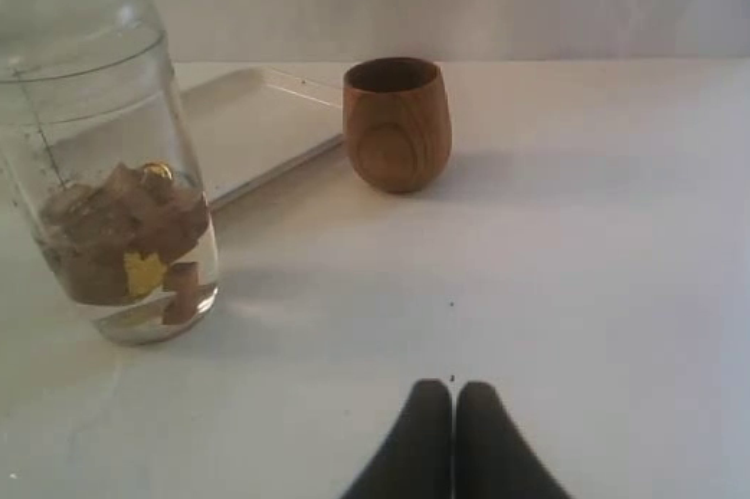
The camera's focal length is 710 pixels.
**Grasp planning: width of the wooden cup? Use inches. No need to be exact. Use a full sentence.**
The width across the wooden cup works out to 3 inches.

**Say the depth of the wooden cup. Use inches. No need to be exact. Use a full sentence.**
The camera sees the wooden cup at a depth of 19 inches.

